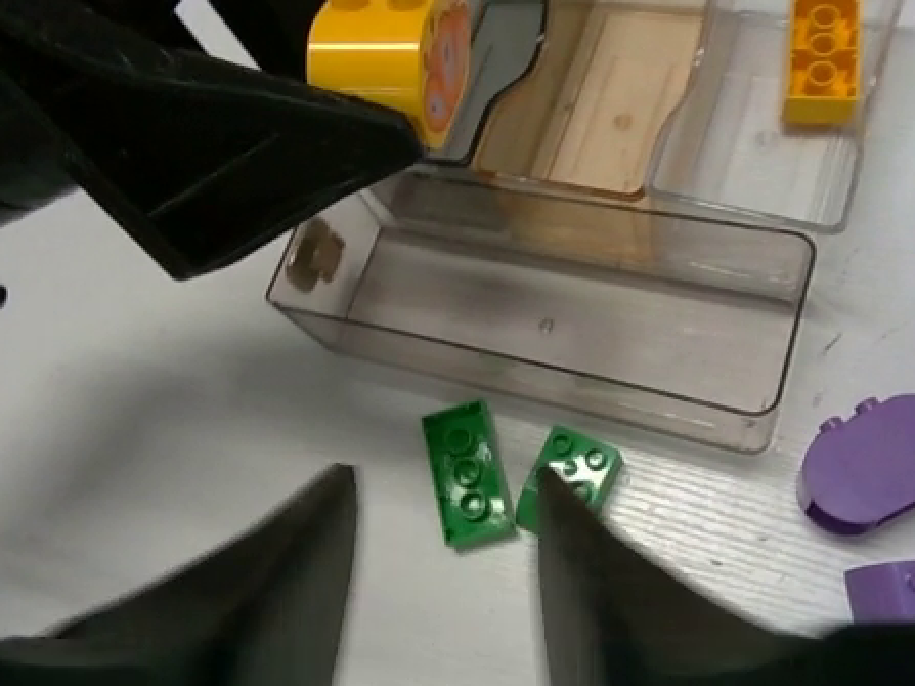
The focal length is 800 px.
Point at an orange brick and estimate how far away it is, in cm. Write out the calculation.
Location: (821, 54)
Opposite edges: (789, 59), (860, 59)
Size in the image = 860 - 789 = 71 px
Physical size ≈ 3.2 cm
Distance from the camera = focal length × physical size / size in the image = 800 × 3.2 / 71 = 36.1 cm
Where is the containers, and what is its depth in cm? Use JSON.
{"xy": [613, 119], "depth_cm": 42.2}
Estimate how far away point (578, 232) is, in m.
0.38
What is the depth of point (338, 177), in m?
0.23
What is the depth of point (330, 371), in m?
0.42
